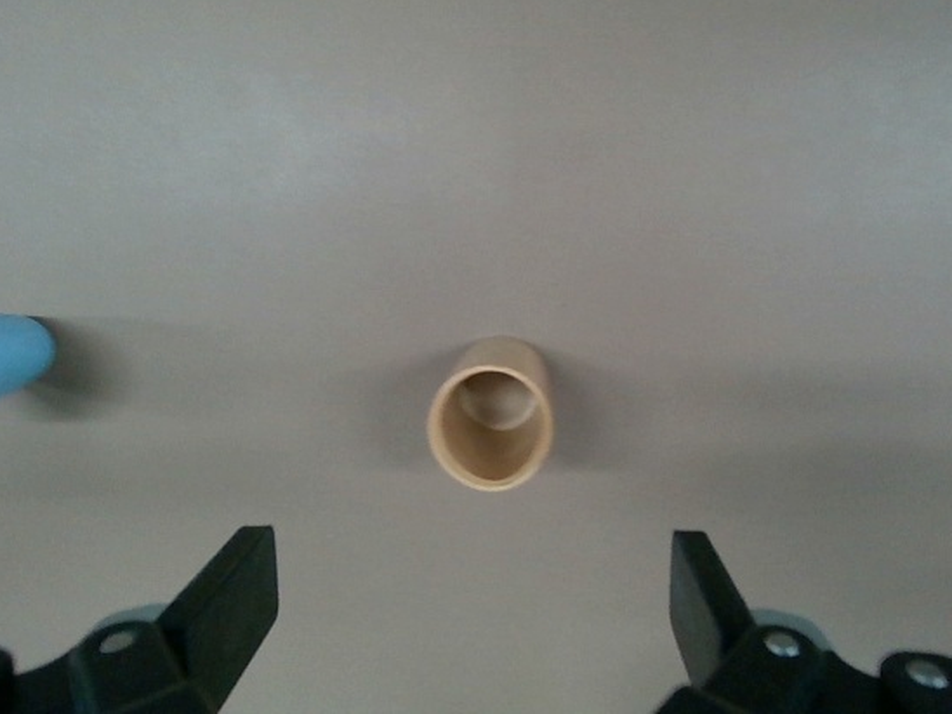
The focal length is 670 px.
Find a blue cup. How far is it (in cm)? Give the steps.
Pixel: (2, 358)
Opposite edges: (10, 315), (10, 393)
Span in pixels = 393 - 315 = 78 px
Physical span ≈ 6.3 cm
Distance from the camera = focal length · physical span / span in pixels = 670 · 6.3 / 78 = 54.1 cm
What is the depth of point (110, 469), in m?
0.571
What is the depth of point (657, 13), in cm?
52.0
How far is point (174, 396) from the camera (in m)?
0.563
